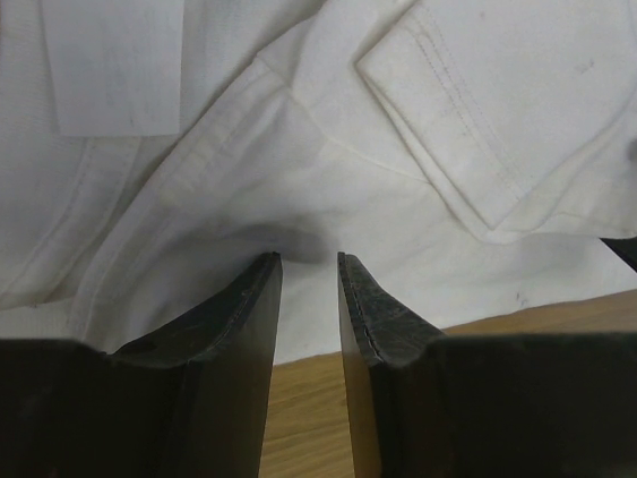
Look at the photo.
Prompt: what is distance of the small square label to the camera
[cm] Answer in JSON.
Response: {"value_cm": 9.3}

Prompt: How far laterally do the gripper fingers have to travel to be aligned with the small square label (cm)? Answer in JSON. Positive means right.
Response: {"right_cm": -3.9}

